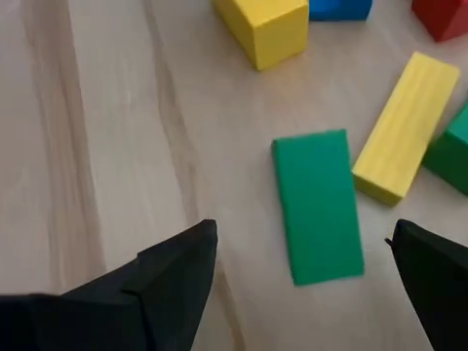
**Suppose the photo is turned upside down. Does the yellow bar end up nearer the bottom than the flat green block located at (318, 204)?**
yes

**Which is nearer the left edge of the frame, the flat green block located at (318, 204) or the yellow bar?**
the flat green block

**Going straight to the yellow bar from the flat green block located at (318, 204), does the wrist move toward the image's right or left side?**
right

